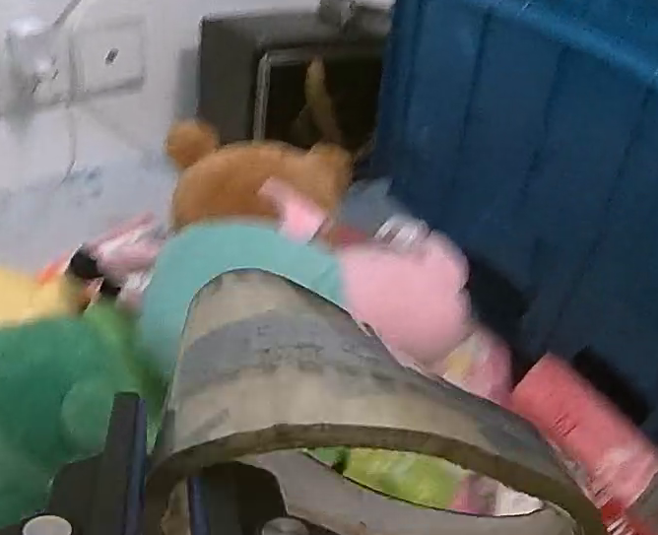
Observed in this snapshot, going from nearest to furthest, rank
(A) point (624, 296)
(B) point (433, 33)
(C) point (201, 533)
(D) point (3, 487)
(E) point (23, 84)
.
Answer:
(C) point (201, 533) < (D) point (3, 487) < (A) point (624, 296) < (B) point (433, 33) < (E) point (23, 84)

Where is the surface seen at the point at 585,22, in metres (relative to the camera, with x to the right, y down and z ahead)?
(0.163, -0.140, 0.320)

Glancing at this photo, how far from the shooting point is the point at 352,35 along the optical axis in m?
0.616

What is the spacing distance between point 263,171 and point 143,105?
318 millimetres

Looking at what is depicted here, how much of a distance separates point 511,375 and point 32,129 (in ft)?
1.723

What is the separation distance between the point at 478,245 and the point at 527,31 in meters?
0.158

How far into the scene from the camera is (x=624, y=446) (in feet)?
1.137

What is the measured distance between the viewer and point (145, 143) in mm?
687

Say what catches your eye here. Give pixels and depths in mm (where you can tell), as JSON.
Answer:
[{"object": "brown bear", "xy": [251, 174]}, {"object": "wide tape roll", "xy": [369, 423], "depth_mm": 91}, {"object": "green soft toy", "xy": [44, 413], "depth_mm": 289}]

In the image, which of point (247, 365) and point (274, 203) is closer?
point (247, 365)

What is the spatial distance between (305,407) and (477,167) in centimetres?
34.7

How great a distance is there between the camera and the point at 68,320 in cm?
32.9

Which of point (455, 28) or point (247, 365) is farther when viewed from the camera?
point (455, 28)

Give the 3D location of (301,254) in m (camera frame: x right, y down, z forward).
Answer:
(-0.014, -0.007, 0.311)

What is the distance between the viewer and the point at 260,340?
11.4 cm

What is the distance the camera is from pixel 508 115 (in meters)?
0.375

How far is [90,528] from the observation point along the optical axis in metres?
0.077

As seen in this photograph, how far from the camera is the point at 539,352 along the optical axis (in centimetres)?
41.8
